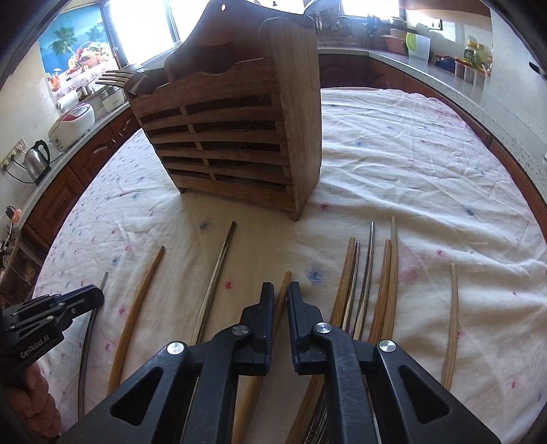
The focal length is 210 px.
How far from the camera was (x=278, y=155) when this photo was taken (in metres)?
0.120

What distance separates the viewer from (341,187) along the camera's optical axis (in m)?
0.174

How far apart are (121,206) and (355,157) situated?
29.1 centimetres

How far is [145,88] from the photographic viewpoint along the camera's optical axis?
0.386 feet

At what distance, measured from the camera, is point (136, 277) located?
0.493ft

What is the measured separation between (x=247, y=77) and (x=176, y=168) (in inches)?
4.85

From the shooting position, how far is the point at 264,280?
13.6 cm

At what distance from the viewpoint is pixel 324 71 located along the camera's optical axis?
851mm

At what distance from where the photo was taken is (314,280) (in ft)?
0.427

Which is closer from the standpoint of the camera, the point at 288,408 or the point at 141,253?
the point at 288,408

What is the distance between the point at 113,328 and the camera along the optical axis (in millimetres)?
123

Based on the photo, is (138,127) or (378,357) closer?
(378,357)

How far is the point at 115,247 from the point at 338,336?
0.744ft

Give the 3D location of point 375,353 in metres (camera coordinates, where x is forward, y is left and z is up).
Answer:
(0.060, -0.034, -0.042)

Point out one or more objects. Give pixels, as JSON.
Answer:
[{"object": "wooden chopstick", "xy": [285, 283]}]

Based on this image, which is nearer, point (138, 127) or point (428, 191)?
point (428, 191)

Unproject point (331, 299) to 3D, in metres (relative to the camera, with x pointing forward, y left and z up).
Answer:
(0.121, -0.032, -0.039)

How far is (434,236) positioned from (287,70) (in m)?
0.151
